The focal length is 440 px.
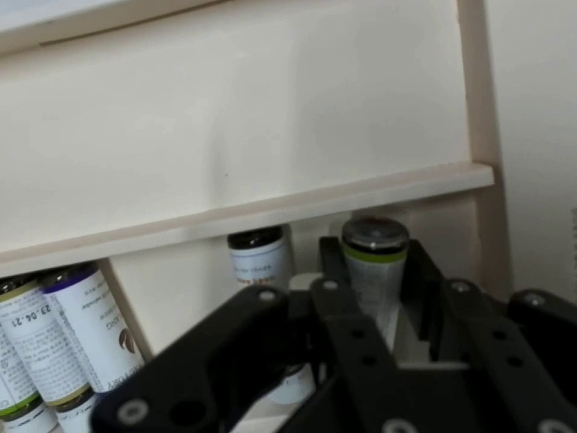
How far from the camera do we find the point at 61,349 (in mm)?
197

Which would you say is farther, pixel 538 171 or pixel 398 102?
pixel 398 102

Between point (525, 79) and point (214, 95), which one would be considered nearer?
point (525, 79)

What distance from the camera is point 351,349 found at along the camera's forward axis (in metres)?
0.092

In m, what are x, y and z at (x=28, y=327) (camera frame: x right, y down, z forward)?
(-0.113, 0.048, 0.193)

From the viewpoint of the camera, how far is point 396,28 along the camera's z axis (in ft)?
0.569

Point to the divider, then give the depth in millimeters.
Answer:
(253, 216), 181 millimeters

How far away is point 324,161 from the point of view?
0.617ft

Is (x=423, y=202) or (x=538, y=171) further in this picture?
(x=423, y=202)

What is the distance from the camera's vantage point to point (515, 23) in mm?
148

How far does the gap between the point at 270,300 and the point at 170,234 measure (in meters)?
0.079

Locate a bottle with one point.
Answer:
(376, 285)

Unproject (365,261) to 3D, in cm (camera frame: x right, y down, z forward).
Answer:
(2.7, 1.6, 15.4)

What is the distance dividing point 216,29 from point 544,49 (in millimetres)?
121

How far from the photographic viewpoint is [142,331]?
0.698 feet

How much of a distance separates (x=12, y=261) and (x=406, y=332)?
17.4 cm

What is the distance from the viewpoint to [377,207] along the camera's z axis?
19.0 cm

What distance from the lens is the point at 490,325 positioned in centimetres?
10.1

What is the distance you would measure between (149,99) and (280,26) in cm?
6.2
